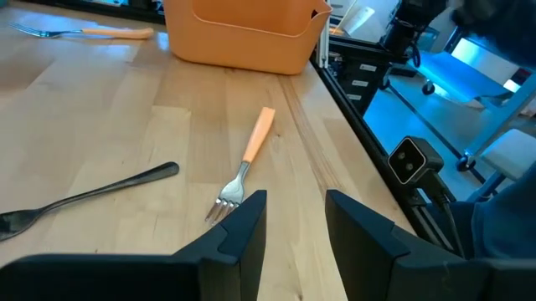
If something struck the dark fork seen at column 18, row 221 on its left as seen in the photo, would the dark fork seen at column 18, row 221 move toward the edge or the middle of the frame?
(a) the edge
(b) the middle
b

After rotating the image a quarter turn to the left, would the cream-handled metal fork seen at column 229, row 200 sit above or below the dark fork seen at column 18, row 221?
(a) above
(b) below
a

